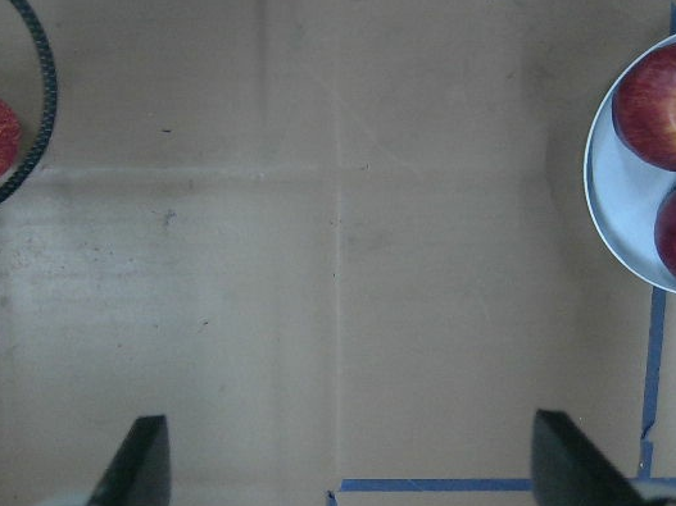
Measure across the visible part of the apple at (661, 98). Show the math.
True size ~ 7.2 cm
Endpoints: (661, 48), (661, 167)
Size in the image = 167 - 48 = 119 px
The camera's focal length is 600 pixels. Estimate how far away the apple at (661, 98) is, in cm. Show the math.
Depth = focal length * true size / size in the image = 600 * 7.2 / 119 = 36.3 cm
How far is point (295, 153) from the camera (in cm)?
41.8
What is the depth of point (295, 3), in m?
0.40
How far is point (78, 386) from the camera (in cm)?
44.6
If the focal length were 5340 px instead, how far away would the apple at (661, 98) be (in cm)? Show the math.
Depth = focal length * true size / size in the image = 5340 * 7.2 / 119 = 323.1 cm
